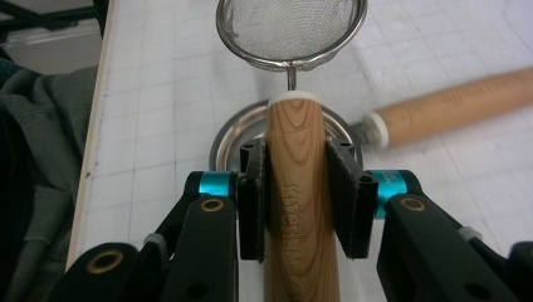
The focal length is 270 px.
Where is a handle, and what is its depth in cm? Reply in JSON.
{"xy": [430, 115], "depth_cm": 12.9}
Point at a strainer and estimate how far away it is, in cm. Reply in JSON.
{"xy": [302, 44], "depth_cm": 11.6}
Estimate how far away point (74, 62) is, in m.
1.16
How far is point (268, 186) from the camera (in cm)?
8.7
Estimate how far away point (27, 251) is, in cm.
20.9
